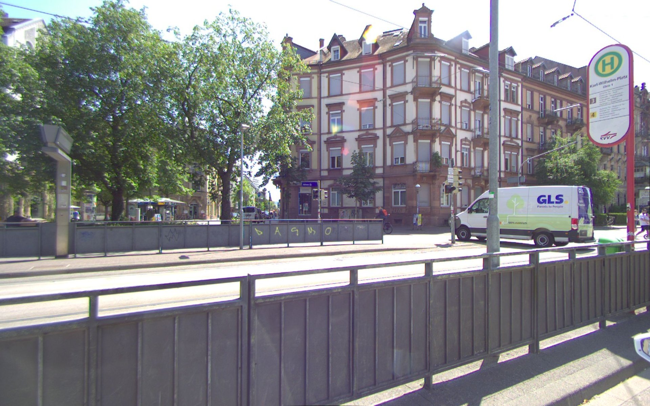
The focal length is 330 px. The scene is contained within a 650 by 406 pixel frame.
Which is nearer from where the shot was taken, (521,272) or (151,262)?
(521,272)

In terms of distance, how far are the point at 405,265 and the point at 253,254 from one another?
14.4 feet

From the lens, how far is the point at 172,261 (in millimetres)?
8763

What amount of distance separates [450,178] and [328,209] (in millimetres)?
19646

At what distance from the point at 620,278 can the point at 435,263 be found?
489cm

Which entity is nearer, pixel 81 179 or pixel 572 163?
pixel 81 179

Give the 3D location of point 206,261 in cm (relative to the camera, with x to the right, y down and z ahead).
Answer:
(-334, 147, 916)

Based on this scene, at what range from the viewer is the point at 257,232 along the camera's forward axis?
39.0 feet

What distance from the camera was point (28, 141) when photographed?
47.3ft

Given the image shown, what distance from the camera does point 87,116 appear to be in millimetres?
16153

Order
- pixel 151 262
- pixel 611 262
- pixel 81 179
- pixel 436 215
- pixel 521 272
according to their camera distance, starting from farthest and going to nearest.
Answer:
pixel 436 215, pixel 81 179, pixel 151 262, pixel 521 272, pixel 611 262

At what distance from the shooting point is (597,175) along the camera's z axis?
32.1m

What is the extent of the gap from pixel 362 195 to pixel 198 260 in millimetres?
20074

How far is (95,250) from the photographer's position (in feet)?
31.1

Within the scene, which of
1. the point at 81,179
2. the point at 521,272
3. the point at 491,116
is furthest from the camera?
the point at 81,179

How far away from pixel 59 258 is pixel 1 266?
1264 mm

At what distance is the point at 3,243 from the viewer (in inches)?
337

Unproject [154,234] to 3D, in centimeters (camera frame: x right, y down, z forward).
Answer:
(-533, 86, 1029)

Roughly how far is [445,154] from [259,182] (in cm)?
1746

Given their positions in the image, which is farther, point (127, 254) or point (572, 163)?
point (572, 163)

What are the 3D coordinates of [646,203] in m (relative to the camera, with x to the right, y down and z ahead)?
(41.76, -0.27, 43.60)

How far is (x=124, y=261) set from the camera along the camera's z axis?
8453 millimetres

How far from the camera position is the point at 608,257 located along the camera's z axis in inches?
163
